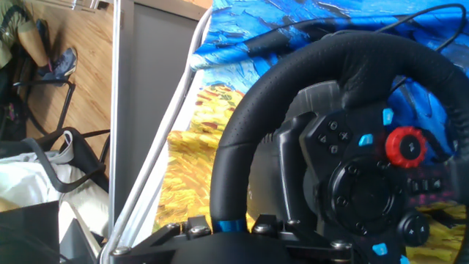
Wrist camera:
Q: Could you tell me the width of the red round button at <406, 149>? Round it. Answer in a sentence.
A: To fit around the red round button at <406, 149>, the fingers should spread 3 centimetres.
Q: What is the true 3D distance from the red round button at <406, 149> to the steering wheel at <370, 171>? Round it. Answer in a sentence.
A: distance from the red round button at <406, 149> to the steering wheel at <370, 171> is roughly 4 centimetres
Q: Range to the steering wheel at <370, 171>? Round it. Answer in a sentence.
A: Looking through the camera, the steering wheel at <370, 171> is about 28 centimetres away.
